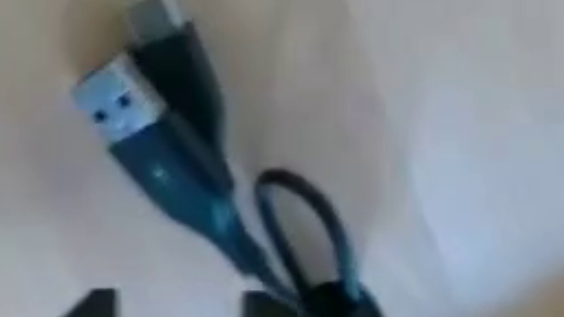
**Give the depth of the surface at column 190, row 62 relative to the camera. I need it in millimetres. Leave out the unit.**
115

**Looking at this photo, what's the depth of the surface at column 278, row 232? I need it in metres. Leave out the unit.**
0.14

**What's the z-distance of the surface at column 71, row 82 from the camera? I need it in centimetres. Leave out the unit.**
12

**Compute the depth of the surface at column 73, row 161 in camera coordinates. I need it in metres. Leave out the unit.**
0.12

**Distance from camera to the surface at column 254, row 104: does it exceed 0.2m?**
No

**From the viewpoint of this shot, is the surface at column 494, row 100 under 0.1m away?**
No

